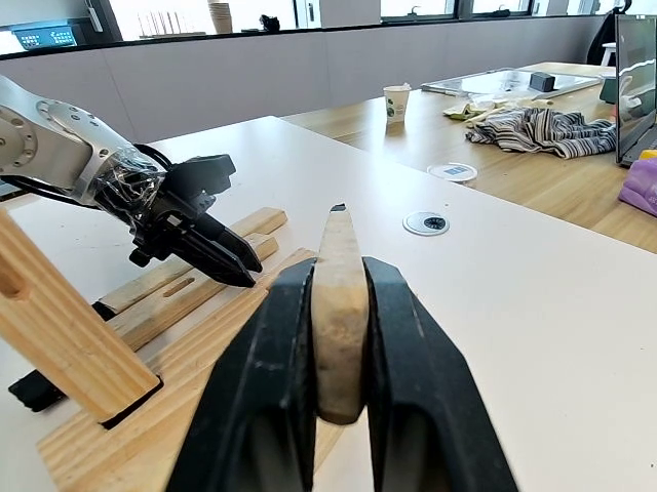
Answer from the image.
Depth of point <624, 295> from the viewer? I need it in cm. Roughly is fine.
29cm.
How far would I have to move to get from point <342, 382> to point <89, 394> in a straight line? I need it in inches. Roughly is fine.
8in.
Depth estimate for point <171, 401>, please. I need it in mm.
226mm.
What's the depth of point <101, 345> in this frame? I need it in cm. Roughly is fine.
20cm.
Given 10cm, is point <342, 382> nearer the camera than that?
Yes.
